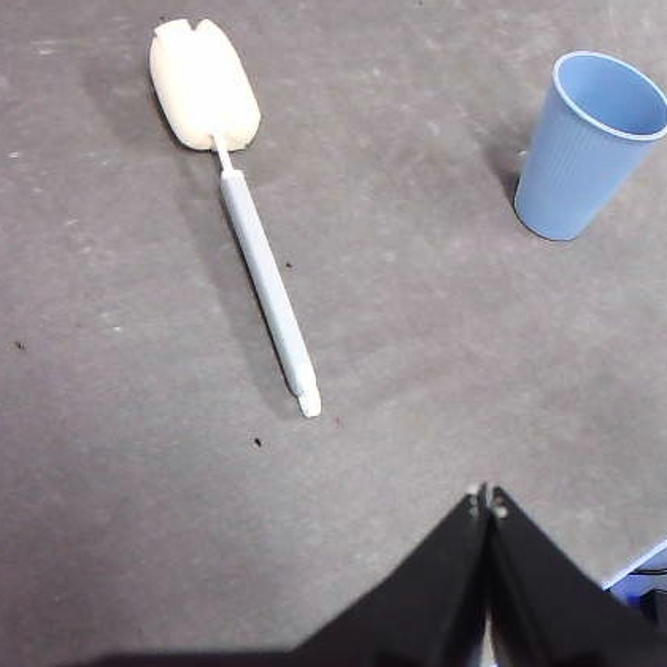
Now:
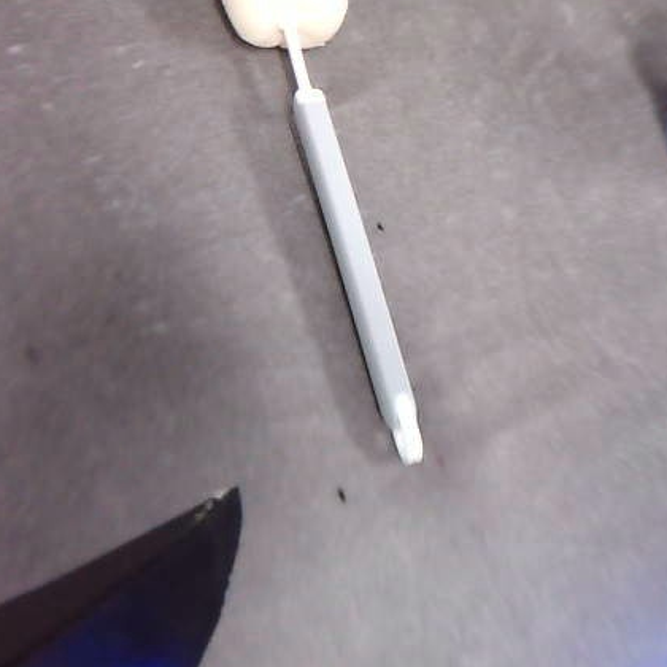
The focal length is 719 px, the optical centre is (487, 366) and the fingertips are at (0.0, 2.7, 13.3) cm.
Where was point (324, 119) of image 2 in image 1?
[243, 188]
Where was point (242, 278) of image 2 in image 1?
[181, 298]
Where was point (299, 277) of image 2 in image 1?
[225, 297]
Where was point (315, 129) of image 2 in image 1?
[236, 195]
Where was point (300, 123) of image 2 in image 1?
[226, 193]
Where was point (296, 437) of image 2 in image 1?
[222, 402]
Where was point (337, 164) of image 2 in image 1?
[253, 217]
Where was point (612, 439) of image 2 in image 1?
[475, 406]
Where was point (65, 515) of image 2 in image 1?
[43, 450]
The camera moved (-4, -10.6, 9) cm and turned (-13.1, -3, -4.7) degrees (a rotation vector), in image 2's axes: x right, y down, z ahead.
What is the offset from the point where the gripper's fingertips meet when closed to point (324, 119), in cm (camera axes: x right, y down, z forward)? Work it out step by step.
Same point in image 1: (243, 188)
Lens distortion: small
Without the rotation = (243, 188) rotated by (13.1, 3, 4.7) degrees = (288, -16)
Disparity in y = -16 − 119 = -135 px
Pixels from centre = -16 − 366 = -382 px
Depth = (focal length × move down − pixels from centre × move ahead) ÷ disparity = (719 × (-10.6) − (-382) × 9) ÷ (-135) = (-7621.4 − (-3438)) ÷ (-135) = -4183.4 ÷ (-135) = 31.0 cm
Right of the camera = (x − centre x) × depth ÷ focal length = (324 − 487) × 31.0 ÷ 719 = -7.0 cm
Down from the camera = (y − centre y) × depth ÷ focal length = (119 − 366) × 31.0 ÷ 719 = -10.6 cm
From the fingertips = (right, down, depth) − fingertips = (-7.0, -10.6, 31.0) − (0.0, 2.7, 13.3) = (-7.0, -13.3, 17.7) cm
Is that point where the fingertips would close? no
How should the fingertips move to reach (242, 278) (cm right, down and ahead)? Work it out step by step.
Same point in image 1: (181, 298)
Lens distortion: small
Without the rotation = (181, 298) rotated by (13.1, 3, 4.7) degrees = (223, 104)
Disparity in y = 104 − 278 = -174 px
Pixels from centre = 104 − 366 = -262 px
Depth = (focal length × move down − pixels from centre × move ahead) ÷ disparity = (719 × (-10.6) − (-262) × 9) ÷ (-174) = (-7621.4 − (-2358)) ÷ (-174) = -5263.4 ÷ (-174) = 30.2 cm
Right of the camera = (x − centre x) × depth ÷ focal length = (242 − 487) × 30.2 ÷ 719 = -10.3 cm
Down from the camera = (y − centre y) × depth ÷ focal length = (278 − 366) × 30.2 ÷ 719 = -3.7 cm
From the fingertips = (right, down, depth) − fingertips = (-10.3, -3.7, 30.2) − (0.0, 2.7, 13.3) = (-10.3, -6.4, 16.9) cm
Is that point where the fingertips would close? no
